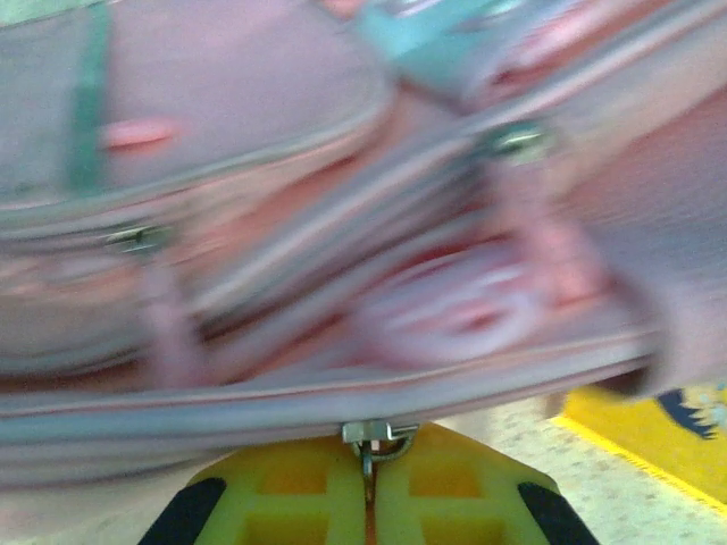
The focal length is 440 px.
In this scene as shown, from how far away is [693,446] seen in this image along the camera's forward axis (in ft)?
0.76

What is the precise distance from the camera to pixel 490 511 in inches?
2.25

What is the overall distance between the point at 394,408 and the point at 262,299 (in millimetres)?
44

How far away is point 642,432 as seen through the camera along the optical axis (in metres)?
0.23

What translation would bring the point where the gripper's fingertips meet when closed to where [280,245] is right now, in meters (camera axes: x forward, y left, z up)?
(0.012, 0.021, 0.040)

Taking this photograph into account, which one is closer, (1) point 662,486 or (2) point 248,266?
(2) point 248,266

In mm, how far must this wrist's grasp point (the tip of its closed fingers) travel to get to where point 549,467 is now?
179

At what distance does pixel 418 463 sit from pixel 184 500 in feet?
0.12

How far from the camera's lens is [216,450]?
0.257ft

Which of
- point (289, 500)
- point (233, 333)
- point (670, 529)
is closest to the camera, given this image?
point (289, 500)

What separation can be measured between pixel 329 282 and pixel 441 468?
5.1cm

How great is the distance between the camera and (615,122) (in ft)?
0.38

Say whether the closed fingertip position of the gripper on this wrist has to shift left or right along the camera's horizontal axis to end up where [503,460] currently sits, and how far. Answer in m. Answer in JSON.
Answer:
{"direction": "right", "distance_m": 0.020}

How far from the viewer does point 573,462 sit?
23.2 cm

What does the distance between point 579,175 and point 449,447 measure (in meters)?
0.08

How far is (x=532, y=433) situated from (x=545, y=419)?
12 millimetres

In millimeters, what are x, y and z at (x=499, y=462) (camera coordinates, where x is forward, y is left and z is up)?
(68, -21, -30)

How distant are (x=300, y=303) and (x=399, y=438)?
0.04 metres

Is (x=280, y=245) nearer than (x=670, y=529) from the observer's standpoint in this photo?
Yes

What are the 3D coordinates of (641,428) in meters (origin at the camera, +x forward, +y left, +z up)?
(0.233, -0.148, -0.084)

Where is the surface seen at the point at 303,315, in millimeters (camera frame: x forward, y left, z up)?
(102, 14, -10)

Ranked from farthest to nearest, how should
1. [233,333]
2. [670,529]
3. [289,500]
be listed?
[670,529]
[233,333]
[289,500]

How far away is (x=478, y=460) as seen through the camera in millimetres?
69

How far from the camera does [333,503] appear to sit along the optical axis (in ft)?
0.20

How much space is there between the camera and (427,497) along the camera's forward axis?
0.206 feet

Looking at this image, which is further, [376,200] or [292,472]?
[376,200]

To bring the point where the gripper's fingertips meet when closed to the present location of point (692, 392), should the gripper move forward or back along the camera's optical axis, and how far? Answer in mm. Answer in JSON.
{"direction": "forward", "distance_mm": 153}
